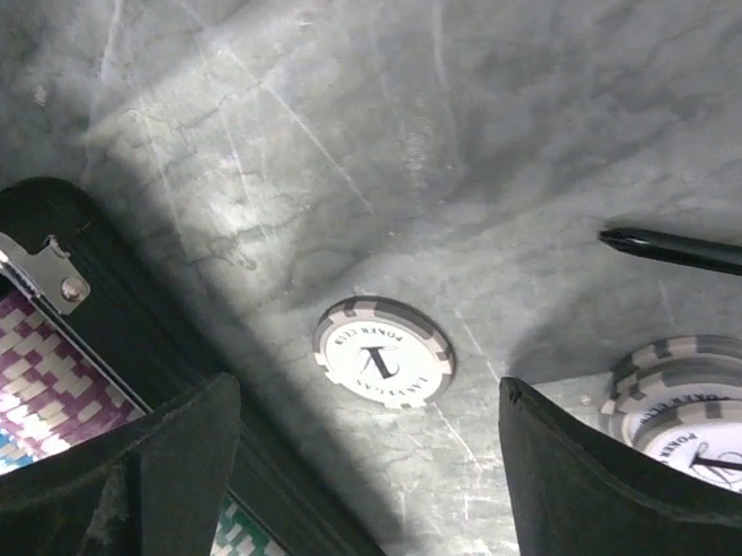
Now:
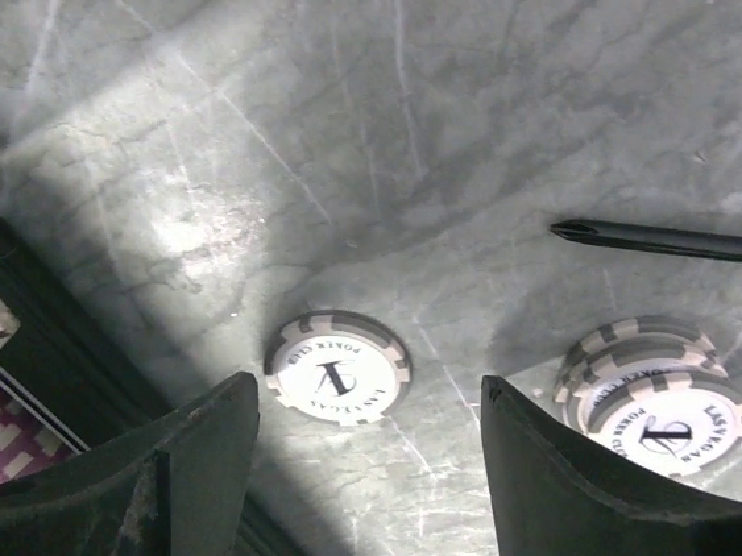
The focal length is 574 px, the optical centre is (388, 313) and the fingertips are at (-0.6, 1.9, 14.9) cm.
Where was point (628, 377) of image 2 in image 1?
[680, 398]
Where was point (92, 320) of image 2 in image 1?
[163, 287]
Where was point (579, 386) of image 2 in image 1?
[625, 401]
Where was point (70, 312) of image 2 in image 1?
[140, 280]
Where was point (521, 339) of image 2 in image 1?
[568, 344]
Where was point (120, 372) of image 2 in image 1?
[182, 337]
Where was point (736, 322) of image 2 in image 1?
out of view
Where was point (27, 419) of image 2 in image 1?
[97, 373]
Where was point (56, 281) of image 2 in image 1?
[130, 250]
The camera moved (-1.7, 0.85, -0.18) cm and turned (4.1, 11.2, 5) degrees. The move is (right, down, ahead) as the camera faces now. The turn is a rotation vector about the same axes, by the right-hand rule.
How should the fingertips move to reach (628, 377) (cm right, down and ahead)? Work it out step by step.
Match in image 1: (680, 398)
Lens distortion: small
With the camera's turn undone = (680, 398) rotated by (-4.1, -11.2, -5) degrees = (560, 413)
Shift in x = 560 − 628 = -68 px
Pixels from centre = 560 − 388 = 172 px
Depth = (focal length × move right − pixels from centre × move ahead) ÷ shift = (574 × (-1.7) − 172 × (-0.18)) ÷ (-68) = (-975.8 − (-30.96)) ÷ (-68) = -944.84 ÷ (-68) = 13.9 cm
Right of the camera = (x − centre x) × depth ÷ focal length = (628 − 388) × 13.9 ÷ 574 = 5.8 cm
Down from the camera = (y − centre y) × depth ÷ focal length = (377 − 313) × 13.9 ÷ 574 = 1.5 cm
From the fingertips = (right, down, depth) − fingertips = (5.8, 1.5, 13.9) − (-0.6, 1.9, 14.9) = (6.4, -0.4, -1.0) cm
Between the fingers? no
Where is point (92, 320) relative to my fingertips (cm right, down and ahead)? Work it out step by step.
Match in image 1: (163, 287)
Lens distortion: small
With the camera's turn undone = (163, 287) rotated by (-4.1, -11.2, -5) degrees = (21, 355)
Shift in x = 21 − 92 = -71 px
Pixels from centre = 21 − 388 = -367 px
Depth = (focal length × move right − pixels from centre × move ahead) ÷ shift = (574 × (-1.7) − (-367) × (-0.18)) ÷ (-71) = (-975.8 − 66.06) ÷ (-71) = -1041.86 ÷ (-71) = 14.7 cm
Right of the camera = (x − centre x) × depth ÷ focal length = (92 − 388) × 14.7 ÷ 574 = -7.6 cm
Down from the camera = (y − centre y) × depth ÷ focal length = (320 − 313) × 14.7 ÷ 574 = 0.2 cm
From the fingertips = (right, down, depth) − fingertips = (-7.6, 0.2, 14.7) − (-0.6, 1.9, 14.9) = (-7.0, -1.7, -0.2) cm
Between the fingers? no
